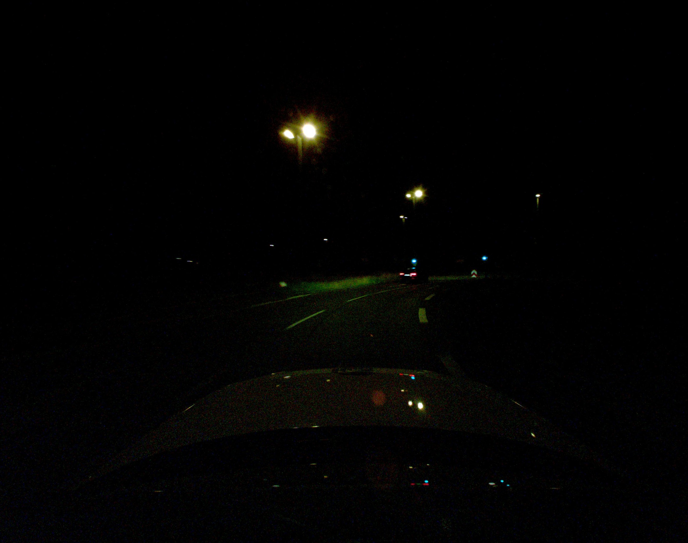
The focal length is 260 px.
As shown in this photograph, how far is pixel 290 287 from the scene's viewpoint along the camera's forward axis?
1608 centimetres

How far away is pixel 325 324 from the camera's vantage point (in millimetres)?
7047

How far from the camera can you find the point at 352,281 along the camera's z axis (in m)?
21.3

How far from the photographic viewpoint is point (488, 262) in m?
52.8

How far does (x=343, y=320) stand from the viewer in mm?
7704

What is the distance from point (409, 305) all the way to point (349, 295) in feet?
15.1

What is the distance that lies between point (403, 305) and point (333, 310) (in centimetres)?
321

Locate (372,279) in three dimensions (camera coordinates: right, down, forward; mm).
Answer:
(2178, 910, 24214)

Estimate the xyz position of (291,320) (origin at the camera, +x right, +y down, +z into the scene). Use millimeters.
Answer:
(-1673, 1476, 7565)

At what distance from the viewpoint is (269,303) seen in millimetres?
11068

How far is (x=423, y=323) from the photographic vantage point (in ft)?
24.2

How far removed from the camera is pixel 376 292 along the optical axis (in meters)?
16.4

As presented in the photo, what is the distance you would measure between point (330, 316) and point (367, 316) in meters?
1.21

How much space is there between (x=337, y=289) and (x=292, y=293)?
3696 millimetres

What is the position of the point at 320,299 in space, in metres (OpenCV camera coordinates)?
(-1.45, 1.46, 13.03)

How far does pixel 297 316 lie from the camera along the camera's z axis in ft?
27.0
